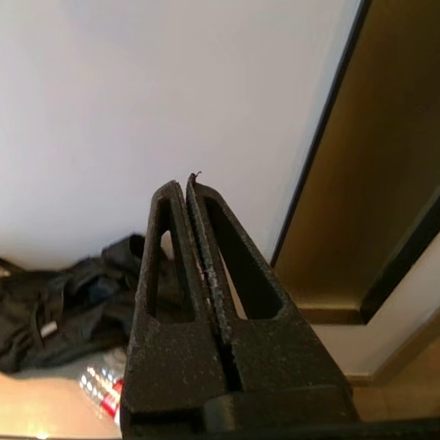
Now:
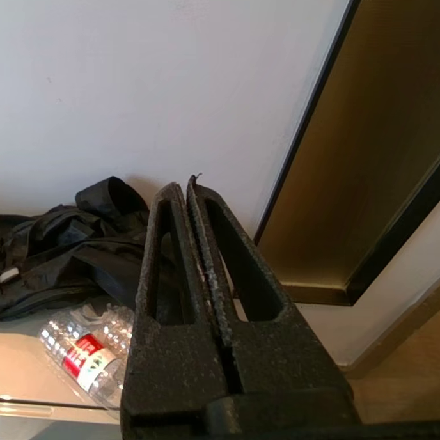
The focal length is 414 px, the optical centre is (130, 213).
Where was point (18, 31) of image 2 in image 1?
[44, 128]
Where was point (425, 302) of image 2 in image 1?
[437, 318]
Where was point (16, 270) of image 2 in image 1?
[54, 324]
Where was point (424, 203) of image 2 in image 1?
[421, 236]
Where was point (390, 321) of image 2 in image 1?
[405, 335]
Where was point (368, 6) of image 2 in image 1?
[344, 91]
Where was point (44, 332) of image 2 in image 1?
[83, 378]
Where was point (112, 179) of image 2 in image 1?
[133, 237]
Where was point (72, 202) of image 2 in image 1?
[98, 255]
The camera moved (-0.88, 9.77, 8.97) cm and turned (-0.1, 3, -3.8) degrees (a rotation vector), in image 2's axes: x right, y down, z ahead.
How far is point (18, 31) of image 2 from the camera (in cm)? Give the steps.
Same point in image 1: (44, 128)
Lens distortion: small
Without the rotation = (44, 128) rotated by (0.1, -3, 3.8) degrees = (27, 120)
Disparity in y = 120 - 31 = 89 px
Pixels from centre = 120 - 213 = -93 px
Depth = (focal length · move down - pixels from centre · move ahead) / disparity = (414 · 9.77 - (-93) · 8.97) / 89 = (4044.78 - (-834.21)) / 89 = 4878.99 / 89 = 54.8 cm
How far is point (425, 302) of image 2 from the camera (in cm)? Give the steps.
Same point in image 1: (437, 318)
Lens distortion: small
Without the rotation = (437, 318) rotated by (0.1, -3, 3.8) degrees = (397, 332)
Disparity in y = 332 - 302 = 30 px
Pixels from centre = 332 - 213 = 119 px
Depth = (focal length · move down - pixels from centre · move ahead) / disparity = (414 · 9.77 - 119 · 8.97) / 30 = (4044.78 - 1067.43) / 30 = 2977.35 / 30 = 99.2 cm
